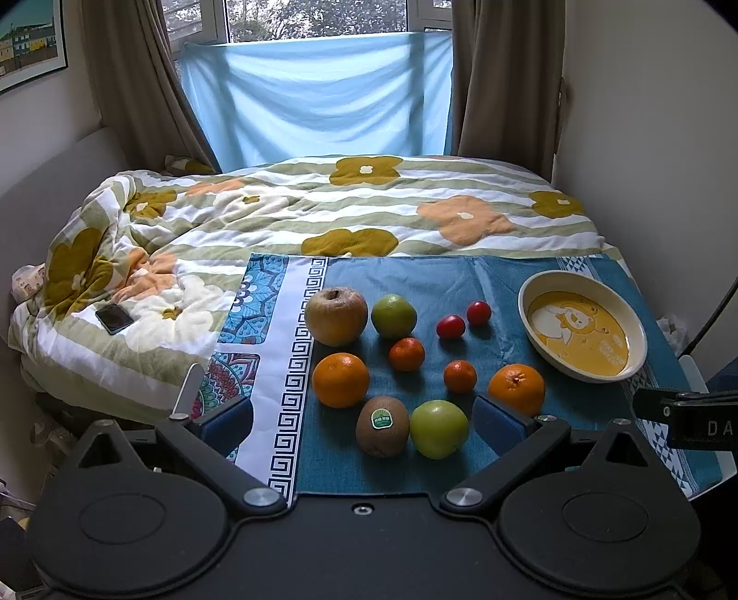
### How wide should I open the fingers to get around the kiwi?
Roughly 4.8 cm

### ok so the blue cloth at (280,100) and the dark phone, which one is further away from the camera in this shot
The blue cloth

